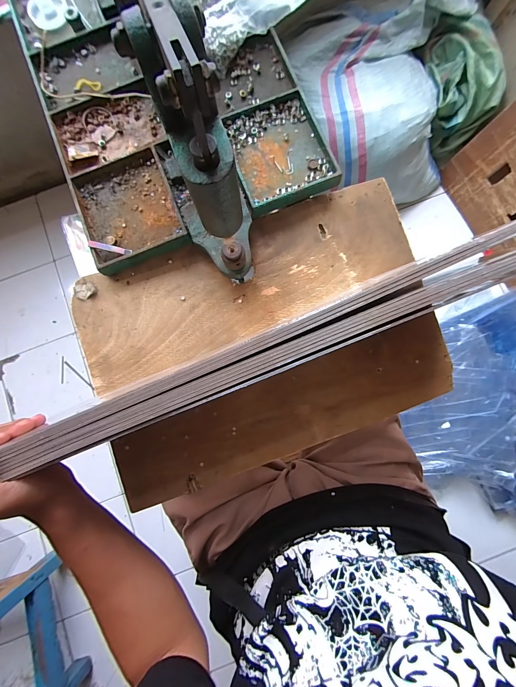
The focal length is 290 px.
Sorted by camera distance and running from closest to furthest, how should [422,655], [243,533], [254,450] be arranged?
[422,655] → [254,450] → [243,533]

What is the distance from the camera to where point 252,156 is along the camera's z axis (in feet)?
1.35

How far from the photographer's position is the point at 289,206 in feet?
1.37

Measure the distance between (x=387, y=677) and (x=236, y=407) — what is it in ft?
0.89

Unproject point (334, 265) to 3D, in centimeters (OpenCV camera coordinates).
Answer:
(10.8, -11.0, 40.5)

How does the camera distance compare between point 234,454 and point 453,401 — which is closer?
point 234,454

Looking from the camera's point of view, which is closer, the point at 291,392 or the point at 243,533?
the point at 291,392

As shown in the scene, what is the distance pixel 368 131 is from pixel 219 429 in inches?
40.83

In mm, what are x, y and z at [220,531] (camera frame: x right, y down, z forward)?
(-57, 288, 439)

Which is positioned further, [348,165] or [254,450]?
[348,165]

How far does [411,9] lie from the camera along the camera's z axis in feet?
3.03

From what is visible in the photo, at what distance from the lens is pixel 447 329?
1.01 m

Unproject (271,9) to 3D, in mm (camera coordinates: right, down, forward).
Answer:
(19, -467, 400)

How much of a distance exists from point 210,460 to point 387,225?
41.8 centimetres

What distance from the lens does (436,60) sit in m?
1.03

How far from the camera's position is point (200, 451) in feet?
1.25

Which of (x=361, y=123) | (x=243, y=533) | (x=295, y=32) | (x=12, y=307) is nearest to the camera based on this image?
(x=243, y=533)

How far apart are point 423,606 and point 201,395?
29.6cm

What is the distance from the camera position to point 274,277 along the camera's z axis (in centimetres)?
40.5

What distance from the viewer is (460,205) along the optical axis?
1.16m

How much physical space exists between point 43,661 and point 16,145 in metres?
1.80

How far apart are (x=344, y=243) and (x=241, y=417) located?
0.28 metres

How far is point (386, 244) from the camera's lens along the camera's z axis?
416 mm
